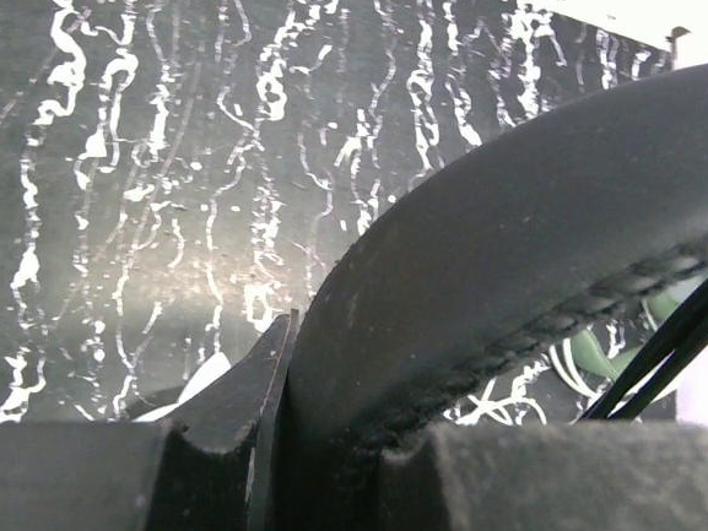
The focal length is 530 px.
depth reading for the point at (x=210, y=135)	45.2 cm
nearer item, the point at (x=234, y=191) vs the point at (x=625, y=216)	the point at (x=625, y=216)
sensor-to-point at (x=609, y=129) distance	6.5 cm
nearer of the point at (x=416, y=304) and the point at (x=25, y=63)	the point at (x=416, y=304)
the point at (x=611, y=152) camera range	6.2 cm
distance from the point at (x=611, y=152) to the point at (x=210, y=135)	43.1 cm
